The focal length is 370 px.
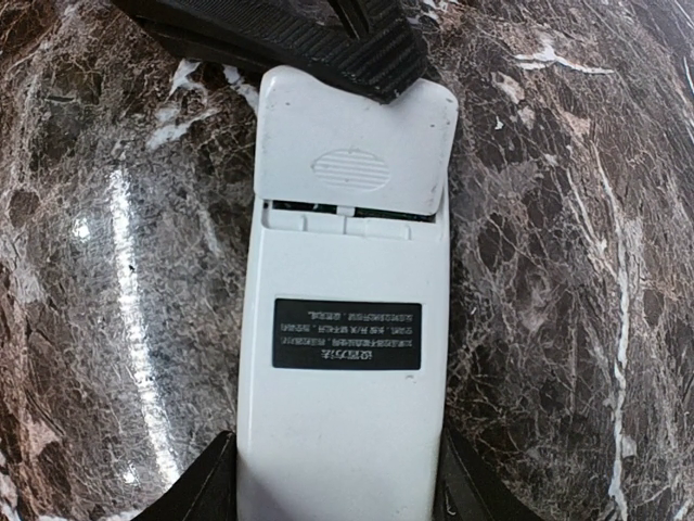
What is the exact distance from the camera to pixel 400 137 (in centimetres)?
8.7

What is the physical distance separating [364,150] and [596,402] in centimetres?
12.1

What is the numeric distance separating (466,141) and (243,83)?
0.084 m

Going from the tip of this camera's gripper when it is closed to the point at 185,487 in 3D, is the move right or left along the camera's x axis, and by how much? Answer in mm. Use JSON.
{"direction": "left", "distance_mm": 33}

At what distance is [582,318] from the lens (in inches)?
4.48

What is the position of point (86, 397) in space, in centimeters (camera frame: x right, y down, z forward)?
(-8.1, 4.4, 9.6)

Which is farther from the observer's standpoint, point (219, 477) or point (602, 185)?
point (602, 185)

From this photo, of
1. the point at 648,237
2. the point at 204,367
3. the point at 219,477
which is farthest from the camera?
the point at 648,237

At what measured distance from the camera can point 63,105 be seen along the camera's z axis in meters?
0.116

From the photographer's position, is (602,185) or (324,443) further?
(602,185)

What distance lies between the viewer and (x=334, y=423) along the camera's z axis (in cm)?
8.4

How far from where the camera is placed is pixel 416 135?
0.087 metres

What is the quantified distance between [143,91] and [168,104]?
1.5 cm

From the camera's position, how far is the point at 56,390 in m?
0.095

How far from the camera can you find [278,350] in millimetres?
86

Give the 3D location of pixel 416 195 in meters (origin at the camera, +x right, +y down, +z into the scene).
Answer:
(0.021, -0.017, 0.093)

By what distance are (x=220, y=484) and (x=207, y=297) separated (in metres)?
0.054

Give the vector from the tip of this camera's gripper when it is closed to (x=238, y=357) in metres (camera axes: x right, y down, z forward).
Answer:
(-0.029, -0.024, 0.010)

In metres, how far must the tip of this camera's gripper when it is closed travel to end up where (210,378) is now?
0.042

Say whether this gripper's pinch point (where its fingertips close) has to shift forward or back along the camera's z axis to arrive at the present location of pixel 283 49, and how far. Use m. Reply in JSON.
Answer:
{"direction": "back", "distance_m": 0.021}

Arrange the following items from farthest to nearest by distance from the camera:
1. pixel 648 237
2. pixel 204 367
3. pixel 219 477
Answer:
pixel 648 237 → pixel 204 367 → pixel 219 477

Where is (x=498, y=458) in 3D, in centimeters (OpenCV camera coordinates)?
(5.3, 6.4, 10.2)

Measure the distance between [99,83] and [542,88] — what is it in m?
0.189

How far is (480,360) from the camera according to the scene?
0.108 meters

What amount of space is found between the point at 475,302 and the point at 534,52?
0.124m

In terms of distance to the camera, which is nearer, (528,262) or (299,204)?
(299,204)

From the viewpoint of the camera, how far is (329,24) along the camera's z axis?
12.9 centimetres
